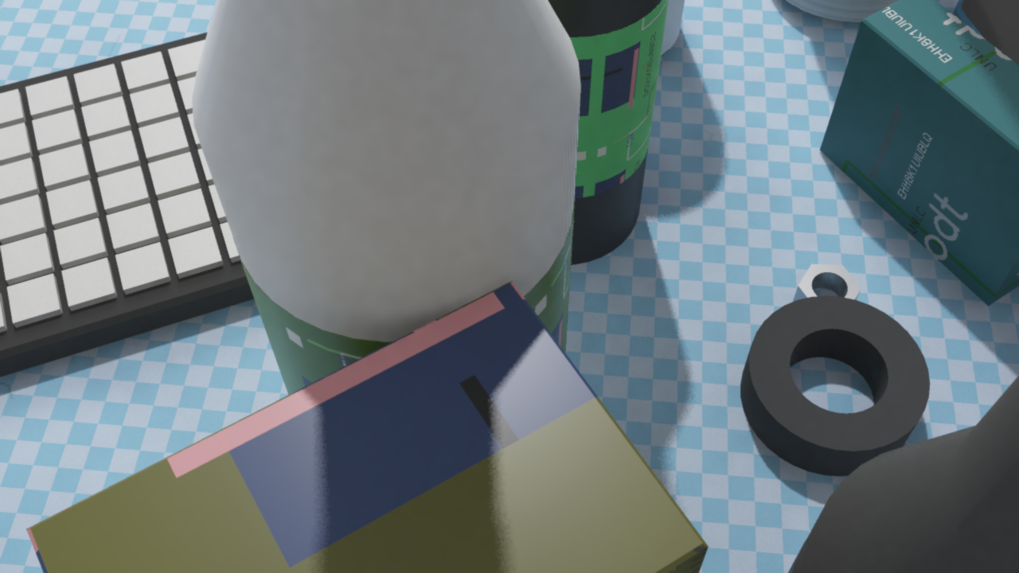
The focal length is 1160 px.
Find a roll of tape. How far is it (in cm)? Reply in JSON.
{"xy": [849, 344], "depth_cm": 39.5}
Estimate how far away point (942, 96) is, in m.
0.38
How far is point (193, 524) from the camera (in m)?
0.20
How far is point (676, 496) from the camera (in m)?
0.38
